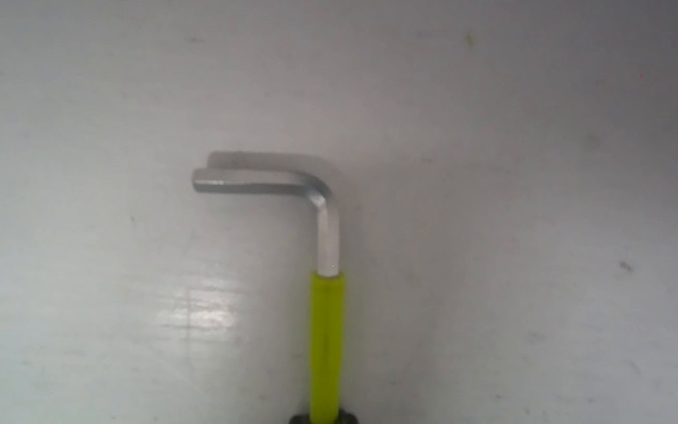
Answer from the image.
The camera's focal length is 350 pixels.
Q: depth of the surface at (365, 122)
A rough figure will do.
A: 67 mm
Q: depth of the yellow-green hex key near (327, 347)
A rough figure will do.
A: 73 mm
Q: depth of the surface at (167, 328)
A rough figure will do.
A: 72 mm
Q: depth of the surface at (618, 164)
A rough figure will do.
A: 74 mm
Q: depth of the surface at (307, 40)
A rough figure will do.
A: 63 mm
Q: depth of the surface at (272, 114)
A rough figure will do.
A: 65 mm
